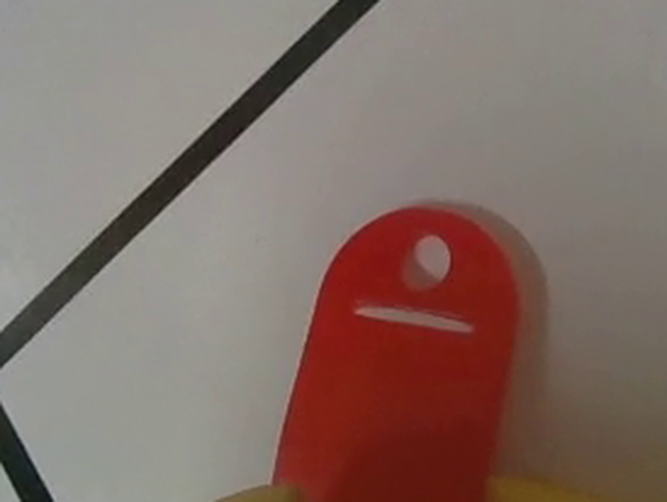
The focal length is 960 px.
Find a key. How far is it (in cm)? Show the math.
Position in the image: (412, 420)
Opposite edges: (282, 432), (491, 468)
Size in the image = √((491 - 282)² + (468 - 432)²) = 212 px
Physical size ≈ 2.2 cm
Distance from the camera = focal length · physical size / size in the image = 960 · 2.2 / 212 = 10.0 cm
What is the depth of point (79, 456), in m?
0.115
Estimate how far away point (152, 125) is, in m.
0.121
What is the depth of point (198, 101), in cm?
11.9
